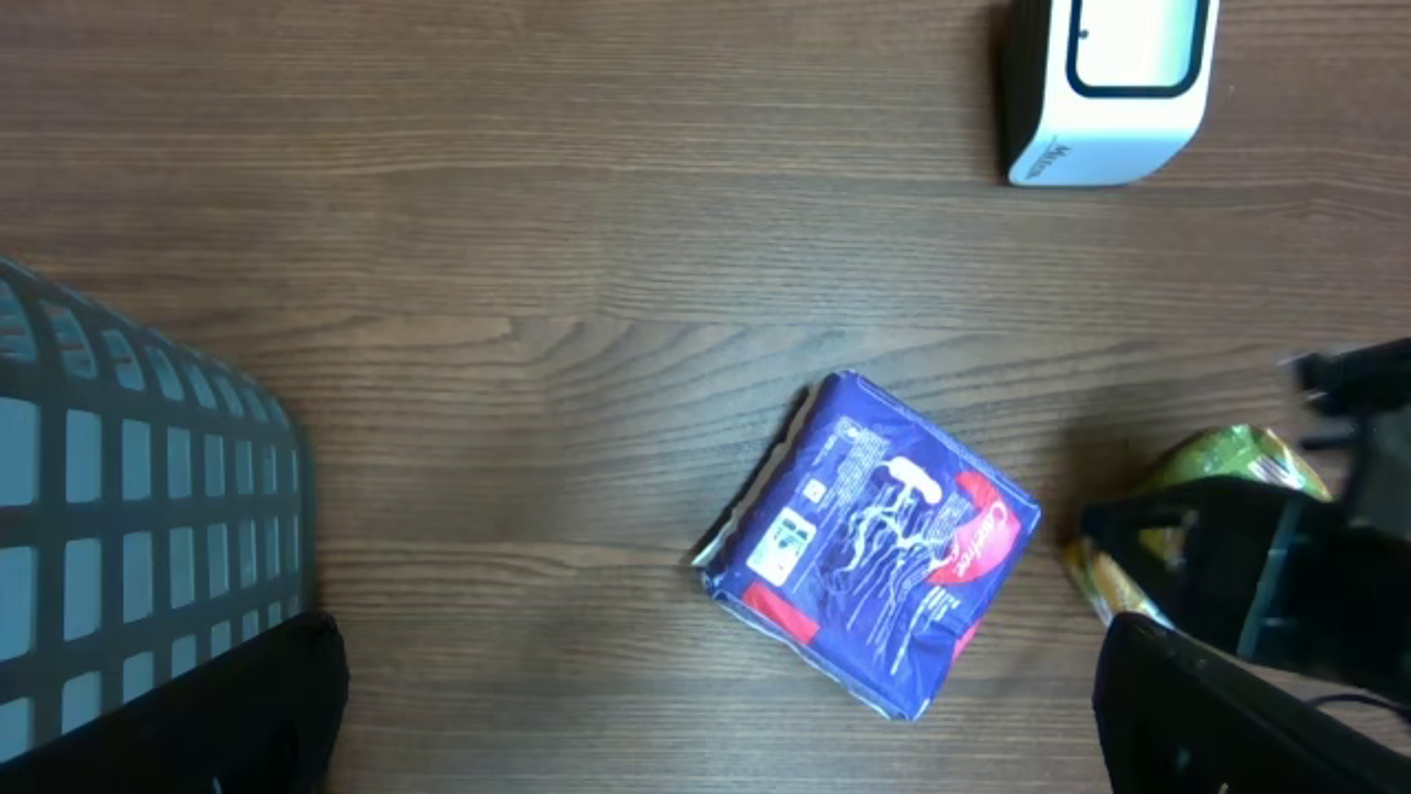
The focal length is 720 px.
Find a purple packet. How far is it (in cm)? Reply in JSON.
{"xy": [860, 559], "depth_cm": 33.7}
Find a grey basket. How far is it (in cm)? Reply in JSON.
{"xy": [155, 451], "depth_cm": 23.1}
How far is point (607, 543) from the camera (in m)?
0.391
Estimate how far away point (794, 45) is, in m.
0.430
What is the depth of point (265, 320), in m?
0.393
